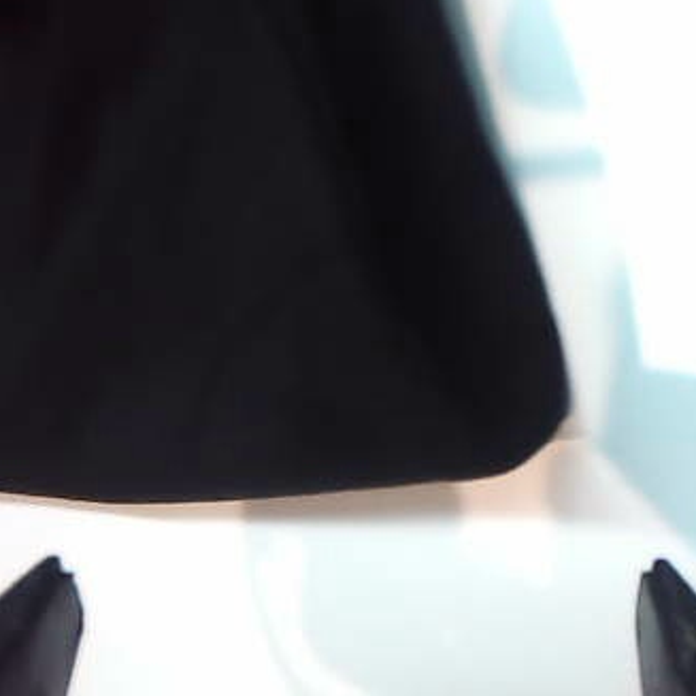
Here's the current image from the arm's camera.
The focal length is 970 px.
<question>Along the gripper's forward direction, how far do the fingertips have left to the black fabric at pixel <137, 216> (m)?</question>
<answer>about 0.097m</answer>
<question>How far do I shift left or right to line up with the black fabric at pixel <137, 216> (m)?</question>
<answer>left 0.054m</answer>
